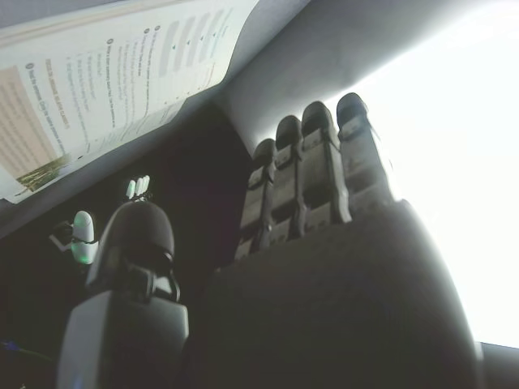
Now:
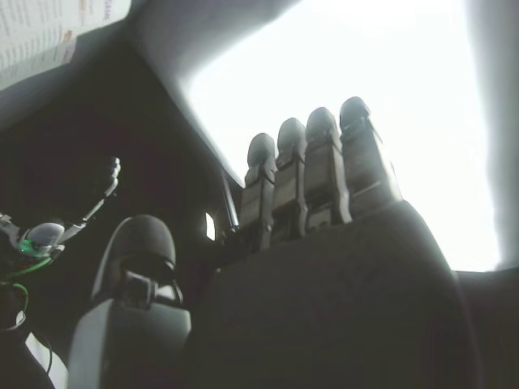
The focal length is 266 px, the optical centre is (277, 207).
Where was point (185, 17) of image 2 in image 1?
[268, 85]
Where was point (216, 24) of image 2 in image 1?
[295, 91]
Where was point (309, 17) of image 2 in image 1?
[386, 82]
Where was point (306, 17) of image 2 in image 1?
[383, 82]
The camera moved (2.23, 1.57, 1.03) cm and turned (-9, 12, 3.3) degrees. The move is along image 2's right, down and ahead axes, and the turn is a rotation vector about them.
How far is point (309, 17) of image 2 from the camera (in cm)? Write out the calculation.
In image 1: (386, 82)
Lens distortion: small
Without the rotation = (386, 82) rotated by (9, -12, -3.3) degrees = (323, 31)
Shift in x = 323 - 309 = 14 px
Pixels from centre = 323 - 277 = 46 px
Depth = (focal length · move right - pixels from centre · move ahead) / shift = (266 · 2.23 - 46 · 1.03) / 14 = (593.18 - 47.38) / 14 = 545.8 / 14 = 39.0 cm
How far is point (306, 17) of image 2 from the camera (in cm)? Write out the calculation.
In image 1: (383, 82)
Lens distortion: small
Without the rotation = (383, 82) rotated by (9, -12, -3.3) degrees = (320, 31)
Shift in x = 320 - 306 = 14 px
Pixels from centre = 320 - 277 = 43 px
Depth = (focal length · move right - pixels from centre · move ahead) / shift = (266 · 2.23 - 43 · 1.03) / 14 = (593.18 - 44.29) / 14 = 548.89 / 14 = 39.2 cm
